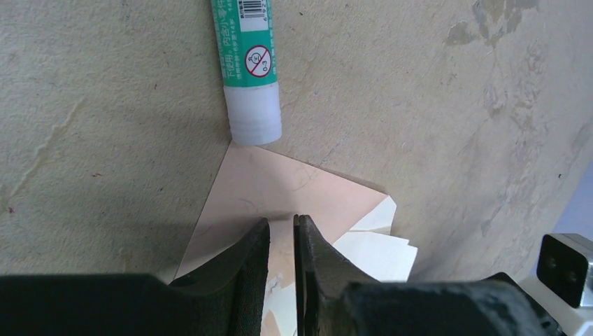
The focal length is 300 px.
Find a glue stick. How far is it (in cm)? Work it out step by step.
Position in the image: (243, 28)
Edges: (222, 73), (276, 68)
Size in the image = √((276 - 222)² + (73 - 68)²) = 54 px
Real size ≈ 1.8 cm
Distance from the camera = focal length · real size / size in the image = 300 · 1.8 / 54 = 10.0 cm
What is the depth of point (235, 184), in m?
0.133
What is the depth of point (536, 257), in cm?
57.6
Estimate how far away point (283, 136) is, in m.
0.139
